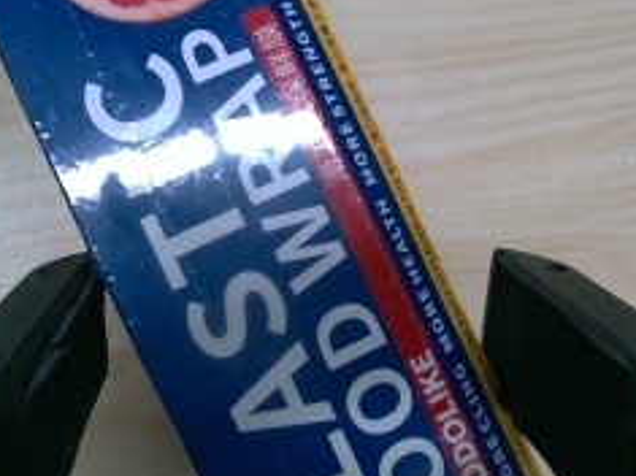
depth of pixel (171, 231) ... 0.075 meters
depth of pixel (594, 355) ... 0.074 meters
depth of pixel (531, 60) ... 0.177 meters
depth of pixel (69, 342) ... 0.074 meters
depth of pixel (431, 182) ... 0.162 meters
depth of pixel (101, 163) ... 0.073 meters
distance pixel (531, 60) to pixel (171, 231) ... 0.138 meters
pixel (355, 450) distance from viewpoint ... 0.077 meters
